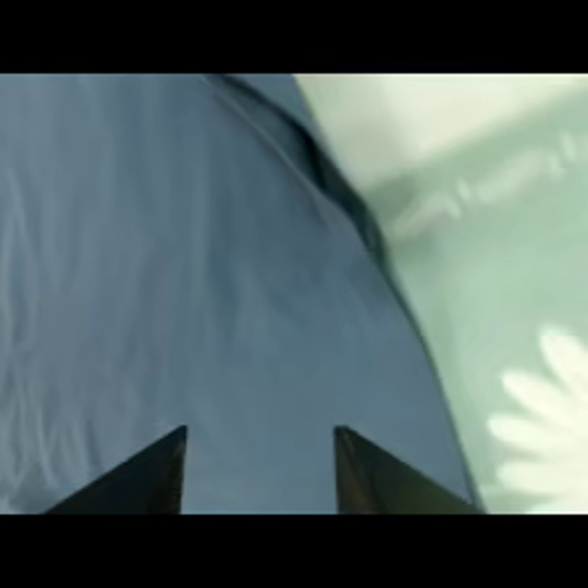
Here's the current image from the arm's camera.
Along the camera's viewing axis, the point at (x=468, y=169) is 209 mm out.
In terms of distance to the camera, between the point at (x=471, y=329) and the point at (x=358, y=334) the larger belongs to the point at (x=358, y=334).
The distance from the camera to the point at (x=413, y=444) is 260 mm.
For the point at (x=240, y=127) versus the point at (x=544, y=334), closer to the camera is the point at (x=544, y=334).
The depth at the point at (x=216, y=216) is 291 mm.
The point at (x=413, y=444) lies at a distance from the point at (x=216, y=216) of about 139 mm.
